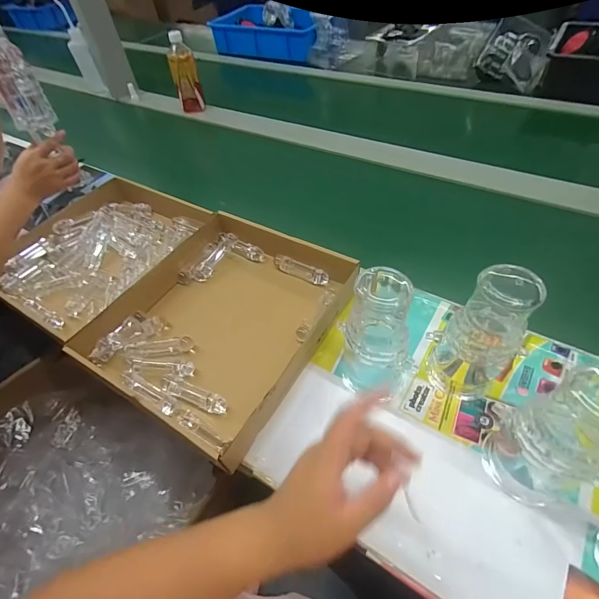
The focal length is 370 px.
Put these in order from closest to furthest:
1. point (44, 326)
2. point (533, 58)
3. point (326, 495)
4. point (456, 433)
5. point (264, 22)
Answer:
point (326, 495)
point (456, 433)
point (44, 326)
point (533, 58)
point (264, 22)

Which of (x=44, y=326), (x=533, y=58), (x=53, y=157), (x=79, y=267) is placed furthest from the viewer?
(x=533, y=58)

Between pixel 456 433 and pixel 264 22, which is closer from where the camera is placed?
pixel 456 433

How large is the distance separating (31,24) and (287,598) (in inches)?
100.58

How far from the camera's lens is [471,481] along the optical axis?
390mm

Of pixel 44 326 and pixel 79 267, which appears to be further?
pixel 79 267

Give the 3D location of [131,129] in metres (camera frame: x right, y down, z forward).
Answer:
(-0.595, -0.604, 1.313)

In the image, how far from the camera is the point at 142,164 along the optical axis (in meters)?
1.376

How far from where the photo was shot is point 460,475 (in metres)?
0.397

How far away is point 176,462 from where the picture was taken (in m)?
0.681

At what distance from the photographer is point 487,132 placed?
1009 mm

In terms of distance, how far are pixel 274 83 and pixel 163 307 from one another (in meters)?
1.120

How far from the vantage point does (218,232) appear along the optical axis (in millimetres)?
633

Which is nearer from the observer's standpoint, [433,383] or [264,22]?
[433,383]

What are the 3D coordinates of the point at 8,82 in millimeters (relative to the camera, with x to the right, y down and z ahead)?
(-506, -379, 645)

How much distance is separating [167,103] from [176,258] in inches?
35.21

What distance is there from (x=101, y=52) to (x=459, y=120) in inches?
40.53

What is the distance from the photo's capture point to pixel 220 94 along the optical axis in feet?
4.731

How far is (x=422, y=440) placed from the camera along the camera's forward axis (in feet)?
1.374

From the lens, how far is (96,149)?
1.296 meters

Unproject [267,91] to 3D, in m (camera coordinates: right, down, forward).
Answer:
(-0.120, -0.776, 1.382)

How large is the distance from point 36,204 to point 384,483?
81.7cm

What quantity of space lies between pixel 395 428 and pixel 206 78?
4.857 feet
